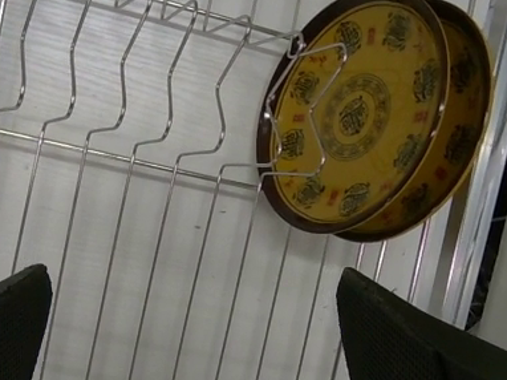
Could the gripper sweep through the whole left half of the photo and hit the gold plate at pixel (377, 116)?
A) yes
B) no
B
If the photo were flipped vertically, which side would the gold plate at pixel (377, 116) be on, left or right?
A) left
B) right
B
